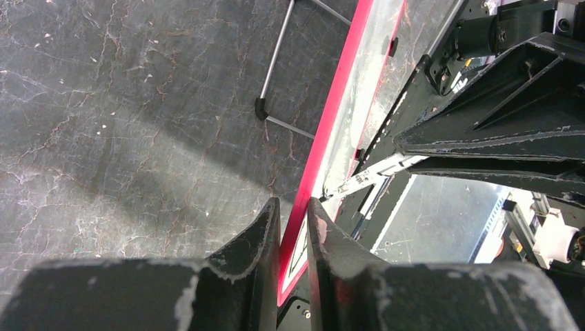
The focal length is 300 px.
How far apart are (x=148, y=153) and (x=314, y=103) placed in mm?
203

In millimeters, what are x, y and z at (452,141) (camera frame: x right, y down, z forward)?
(77, -12, 147)

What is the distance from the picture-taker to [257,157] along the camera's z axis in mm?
353

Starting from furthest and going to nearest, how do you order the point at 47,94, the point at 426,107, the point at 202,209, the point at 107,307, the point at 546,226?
1. the point at 546,226
2. the point at 426,107
3. the point at 202,209
4. the point at 47,94
5. the point at 107,307

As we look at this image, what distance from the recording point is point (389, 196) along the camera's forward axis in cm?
50.0

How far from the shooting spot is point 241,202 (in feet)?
1.154

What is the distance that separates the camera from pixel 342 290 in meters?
0.044

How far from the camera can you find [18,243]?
245 millimetres

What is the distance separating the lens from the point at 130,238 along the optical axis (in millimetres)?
292

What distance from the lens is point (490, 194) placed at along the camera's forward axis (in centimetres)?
71.4

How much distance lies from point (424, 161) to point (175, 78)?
240mm

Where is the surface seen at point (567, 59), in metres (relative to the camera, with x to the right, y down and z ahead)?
(0.117, -0.046, 0.128)

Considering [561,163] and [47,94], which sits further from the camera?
[47,94]

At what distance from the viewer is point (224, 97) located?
0.318 metres

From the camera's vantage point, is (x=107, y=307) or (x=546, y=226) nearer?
(x=107, y=307)

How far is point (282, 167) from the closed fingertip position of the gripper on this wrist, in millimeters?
227

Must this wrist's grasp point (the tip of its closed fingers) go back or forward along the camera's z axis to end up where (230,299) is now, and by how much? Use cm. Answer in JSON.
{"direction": "back", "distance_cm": 10.3}

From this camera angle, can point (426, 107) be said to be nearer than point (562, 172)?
No

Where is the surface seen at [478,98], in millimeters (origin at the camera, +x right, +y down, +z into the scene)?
(96, -36, 156)

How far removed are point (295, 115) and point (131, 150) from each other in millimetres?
186

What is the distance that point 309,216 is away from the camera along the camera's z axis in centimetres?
11.8

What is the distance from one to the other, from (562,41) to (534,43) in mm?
10

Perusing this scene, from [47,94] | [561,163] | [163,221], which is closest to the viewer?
[561,163]

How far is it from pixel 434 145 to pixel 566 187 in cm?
5.6

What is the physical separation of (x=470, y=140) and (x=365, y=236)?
36.4cm

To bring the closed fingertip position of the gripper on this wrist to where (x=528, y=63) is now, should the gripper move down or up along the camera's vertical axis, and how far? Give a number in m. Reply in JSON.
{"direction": "up", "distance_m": 0.070}

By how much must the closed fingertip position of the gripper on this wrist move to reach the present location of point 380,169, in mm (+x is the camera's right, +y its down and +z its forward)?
(50, -17, 21)
